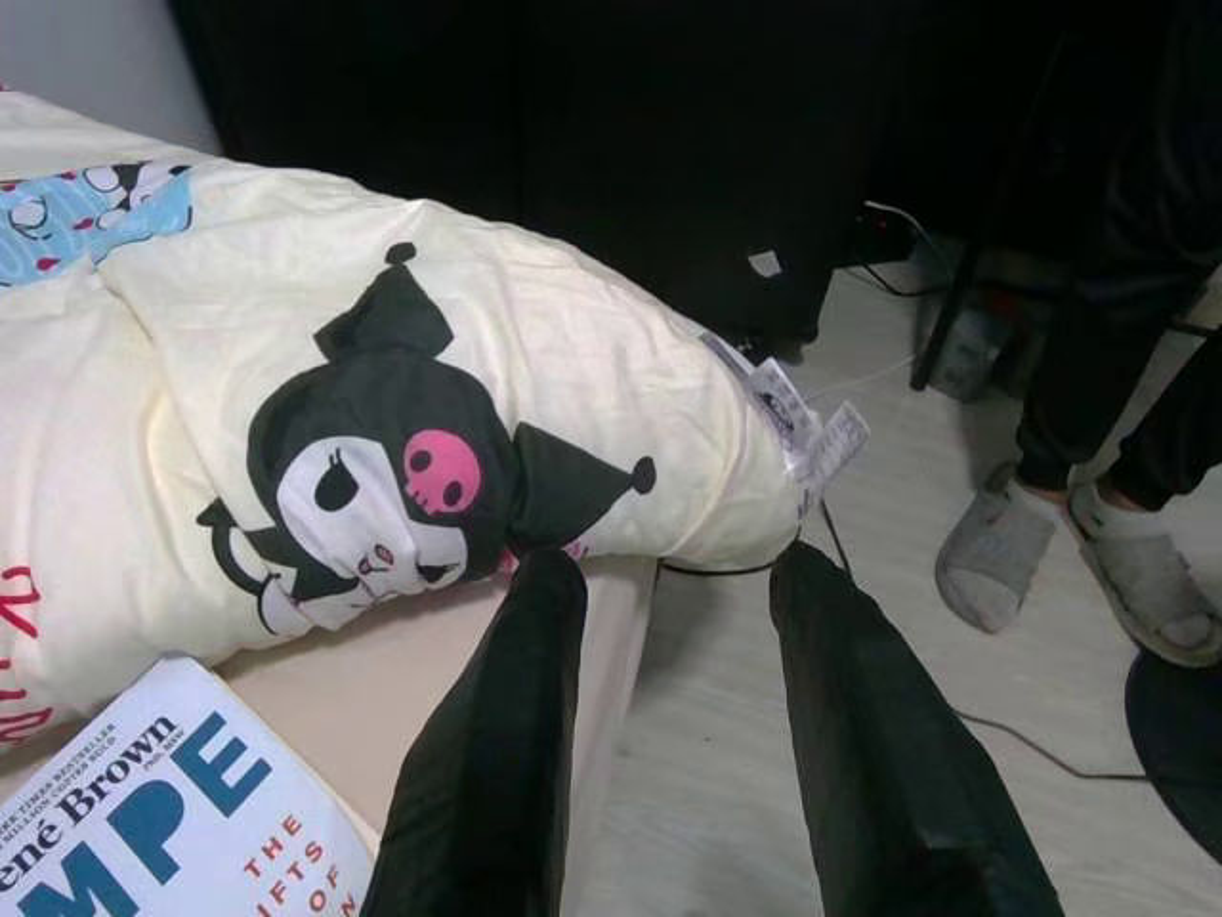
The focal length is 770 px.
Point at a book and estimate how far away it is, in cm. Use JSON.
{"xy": [176, 810], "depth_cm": 33.6}
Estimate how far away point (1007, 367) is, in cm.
119.8
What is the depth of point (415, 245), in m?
0.45
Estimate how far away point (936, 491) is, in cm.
110.6
